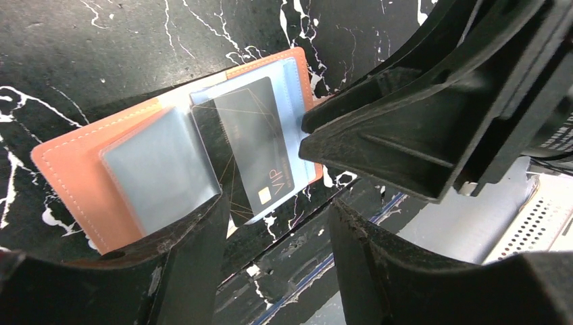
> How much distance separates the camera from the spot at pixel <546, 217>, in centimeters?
67.6 cm.
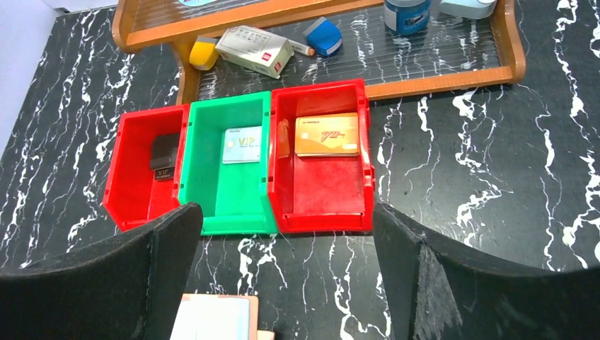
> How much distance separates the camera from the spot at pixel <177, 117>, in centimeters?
45.6 cm.
